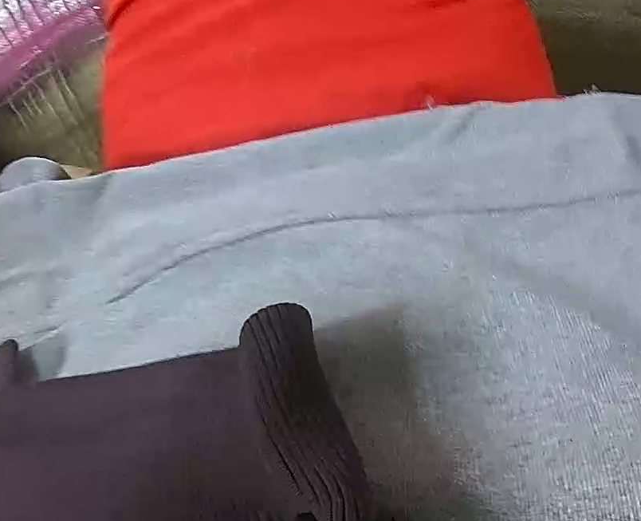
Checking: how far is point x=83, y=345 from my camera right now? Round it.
Approx. 0.23 m.
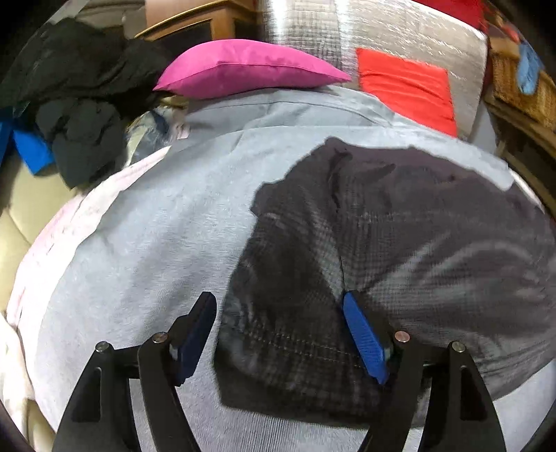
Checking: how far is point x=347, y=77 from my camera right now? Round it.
Approx. 0.35 m.
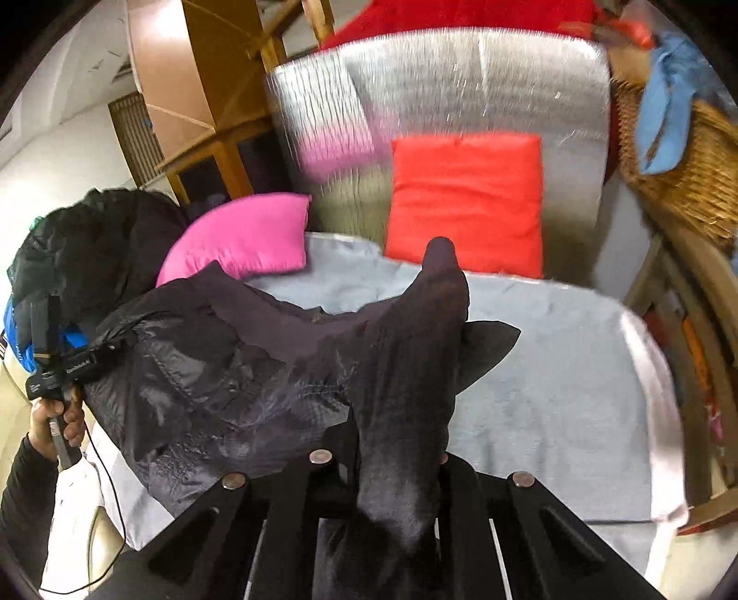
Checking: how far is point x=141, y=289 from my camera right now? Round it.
Approx. 0.54 m.
